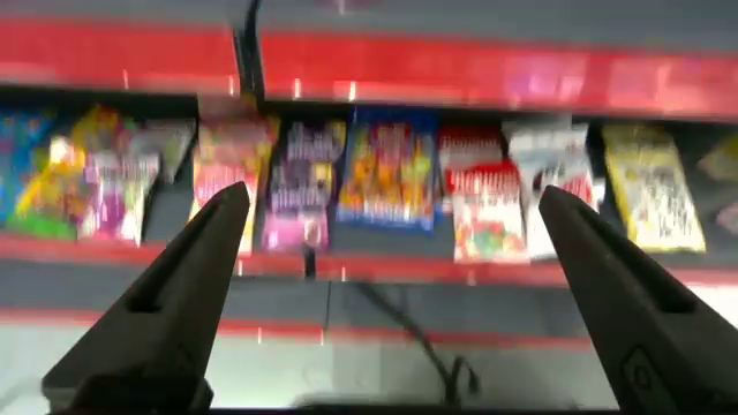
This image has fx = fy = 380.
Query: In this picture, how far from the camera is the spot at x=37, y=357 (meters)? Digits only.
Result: 0.965
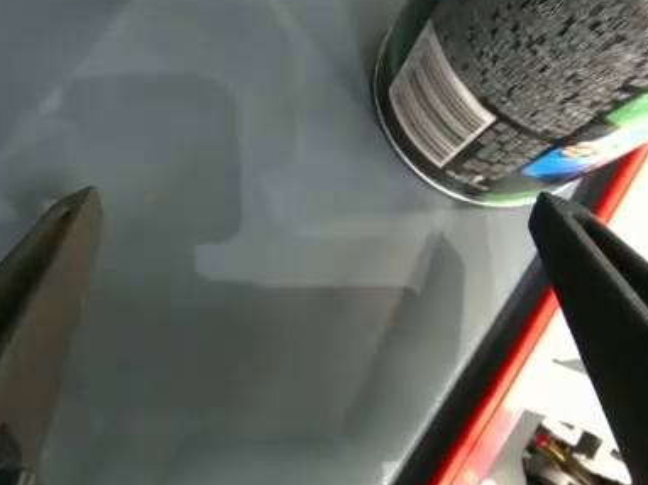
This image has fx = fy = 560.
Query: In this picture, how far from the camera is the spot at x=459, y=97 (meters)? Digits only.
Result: 0.113
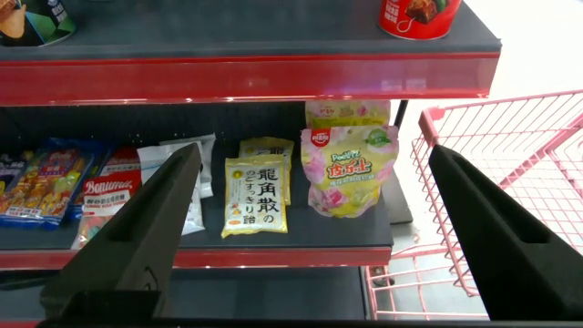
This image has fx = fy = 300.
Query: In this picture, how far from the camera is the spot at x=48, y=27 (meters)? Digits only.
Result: 0.268
